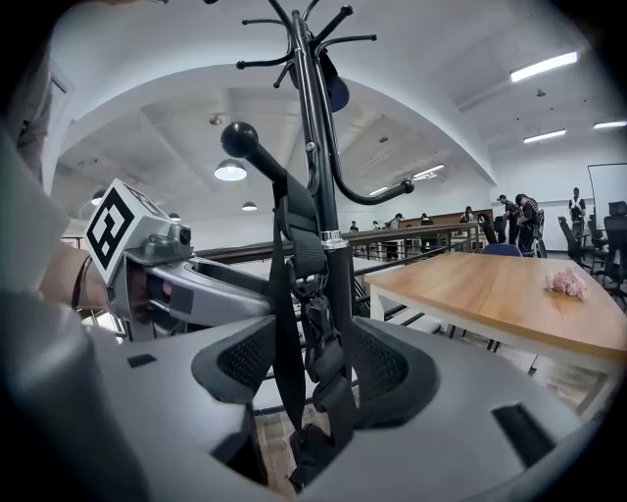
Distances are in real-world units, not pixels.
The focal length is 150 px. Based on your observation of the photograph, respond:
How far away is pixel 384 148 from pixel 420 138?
102.0 centimetres

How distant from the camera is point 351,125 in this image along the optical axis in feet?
8.922

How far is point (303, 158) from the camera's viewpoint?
4001mm

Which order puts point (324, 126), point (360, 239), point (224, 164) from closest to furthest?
point (324, 126)
point (360, 239)
point (224, 164)

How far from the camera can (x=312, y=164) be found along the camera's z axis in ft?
0.555

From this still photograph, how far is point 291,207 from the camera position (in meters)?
0.131

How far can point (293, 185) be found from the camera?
127 mm

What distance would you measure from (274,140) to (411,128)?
3306 millimetres

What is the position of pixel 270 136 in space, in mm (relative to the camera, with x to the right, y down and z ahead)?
(-1028, -2609, 2959)

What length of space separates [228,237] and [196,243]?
129.5 cm

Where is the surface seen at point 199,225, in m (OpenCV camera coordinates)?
(-4.316, -0.786, 4.717)

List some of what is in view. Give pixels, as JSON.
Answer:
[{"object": "hook", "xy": [239, 138]}, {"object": "strap", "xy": [287, 293]}]

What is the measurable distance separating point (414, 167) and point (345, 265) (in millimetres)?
6054

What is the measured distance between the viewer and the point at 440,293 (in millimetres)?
395

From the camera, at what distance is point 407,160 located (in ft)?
12.859

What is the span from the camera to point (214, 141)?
8.304ft

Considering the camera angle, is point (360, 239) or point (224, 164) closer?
point (360, 239)

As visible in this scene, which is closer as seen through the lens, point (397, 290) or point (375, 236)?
point (397, 290)
